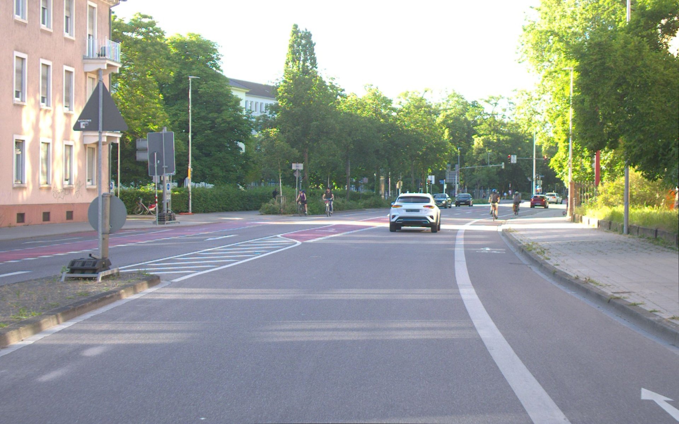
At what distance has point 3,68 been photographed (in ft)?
156

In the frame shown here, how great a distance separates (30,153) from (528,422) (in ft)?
146

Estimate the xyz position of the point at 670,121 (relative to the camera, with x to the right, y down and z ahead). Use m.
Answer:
(7.69, -1.98, 27.96)

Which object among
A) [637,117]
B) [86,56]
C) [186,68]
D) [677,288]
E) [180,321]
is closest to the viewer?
[180,321]

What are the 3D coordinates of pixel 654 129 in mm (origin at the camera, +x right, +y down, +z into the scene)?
(7397, -1806, 28287)

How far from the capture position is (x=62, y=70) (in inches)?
2103

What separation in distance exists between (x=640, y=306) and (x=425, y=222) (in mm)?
28953

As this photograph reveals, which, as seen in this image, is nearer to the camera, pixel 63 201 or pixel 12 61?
pixel 12 61

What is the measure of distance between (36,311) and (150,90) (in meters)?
62.5

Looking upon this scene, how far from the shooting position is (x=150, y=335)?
40.1ft

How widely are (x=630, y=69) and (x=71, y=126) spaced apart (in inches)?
1282

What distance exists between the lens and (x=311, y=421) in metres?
8.04

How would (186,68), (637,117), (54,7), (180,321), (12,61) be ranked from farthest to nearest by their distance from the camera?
(186,68) → (54,7) → (12,61) → (637,117) → (180,321)

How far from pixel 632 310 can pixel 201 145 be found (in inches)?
2437

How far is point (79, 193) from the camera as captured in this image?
55.5m

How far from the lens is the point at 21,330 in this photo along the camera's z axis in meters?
11.4

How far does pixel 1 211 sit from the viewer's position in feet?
155

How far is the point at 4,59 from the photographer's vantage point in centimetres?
4765

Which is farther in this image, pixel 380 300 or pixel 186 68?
pixel 186 68

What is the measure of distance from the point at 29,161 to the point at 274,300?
3611 cm

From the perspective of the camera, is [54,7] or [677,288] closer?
[677,288]

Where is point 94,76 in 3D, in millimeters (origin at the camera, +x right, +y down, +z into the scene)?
(-11475, -6197, 57408)

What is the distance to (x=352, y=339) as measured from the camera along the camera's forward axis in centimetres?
1238
